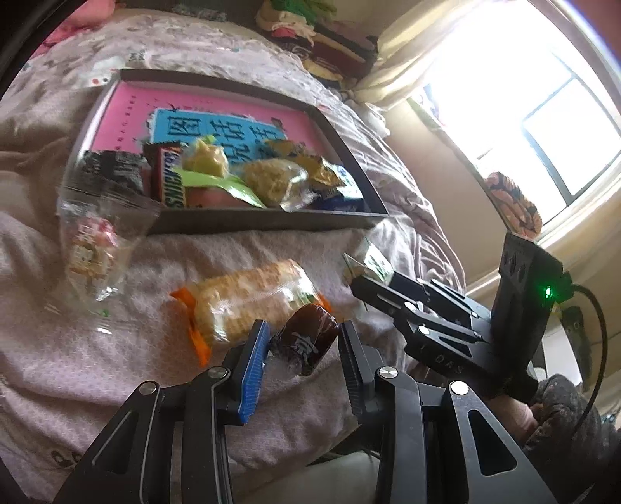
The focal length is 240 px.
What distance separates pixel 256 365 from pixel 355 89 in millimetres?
1898

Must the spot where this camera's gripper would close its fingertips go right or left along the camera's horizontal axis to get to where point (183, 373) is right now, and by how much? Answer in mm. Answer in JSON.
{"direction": "left", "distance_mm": 66}

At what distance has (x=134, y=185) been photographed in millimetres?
113

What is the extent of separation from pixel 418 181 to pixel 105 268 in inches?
72.52

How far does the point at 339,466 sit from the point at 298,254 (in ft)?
0.711

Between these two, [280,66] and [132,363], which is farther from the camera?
[280,66]

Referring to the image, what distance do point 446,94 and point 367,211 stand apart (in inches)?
94.02

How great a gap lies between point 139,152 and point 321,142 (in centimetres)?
24.5

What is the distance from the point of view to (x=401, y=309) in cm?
15.8

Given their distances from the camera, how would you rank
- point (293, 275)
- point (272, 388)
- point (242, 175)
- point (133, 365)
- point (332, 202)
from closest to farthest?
point (133, 365), point (272, 388), point (293, 275), point (242, 175), point (332, 202)

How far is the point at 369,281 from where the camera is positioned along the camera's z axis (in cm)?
17.7

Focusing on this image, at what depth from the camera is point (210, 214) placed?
137 mm

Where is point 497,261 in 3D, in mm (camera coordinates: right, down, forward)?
(1260, -26, 1200)

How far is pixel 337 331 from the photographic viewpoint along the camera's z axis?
0.384 ft

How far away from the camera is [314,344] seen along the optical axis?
0.362 ft

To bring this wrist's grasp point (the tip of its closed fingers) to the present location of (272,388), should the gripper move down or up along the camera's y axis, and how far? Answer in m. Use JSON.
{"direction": "down", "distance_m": 0.041}

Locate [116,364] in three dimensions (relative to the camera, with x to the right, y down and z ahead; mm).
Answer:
(-99, 52, 88)

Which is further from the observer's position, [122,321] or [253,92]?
[253,92]

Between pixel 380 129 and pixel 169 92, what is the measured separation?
1437 millimetres

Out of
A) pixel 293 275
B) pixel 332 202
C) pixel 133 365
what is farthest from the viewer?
pixel 332 202

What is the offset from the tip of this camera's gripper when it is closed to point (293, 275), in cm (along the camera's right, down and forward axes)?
(-0.8, -2.8, 2.6)

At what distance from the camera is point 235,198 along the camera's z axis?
14.2 centimetres

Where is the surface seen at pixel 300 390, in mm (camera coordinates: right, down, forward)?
(-3, 84, 144)

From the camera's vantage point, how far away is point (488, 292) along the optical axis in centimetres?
105.4

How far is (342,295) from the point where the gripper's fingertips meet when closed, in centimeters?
8.9

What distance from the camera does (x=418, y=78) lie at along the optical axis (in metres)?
1.142

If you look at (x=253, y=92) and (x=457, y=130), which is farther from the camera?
(x=457, y=130)
